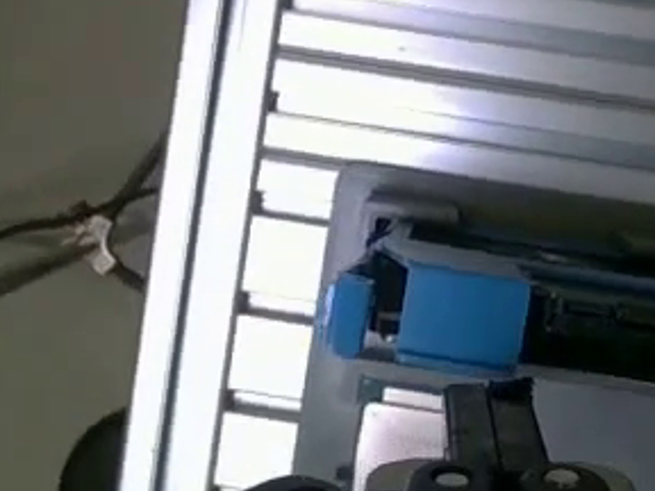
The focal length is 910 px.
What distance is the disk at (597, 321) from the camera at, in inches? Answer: 7.9 inches
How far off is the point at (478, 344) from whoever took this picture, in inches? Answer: 7.7 inches
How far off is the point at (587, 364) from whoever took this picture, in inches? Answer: 7.9 inches
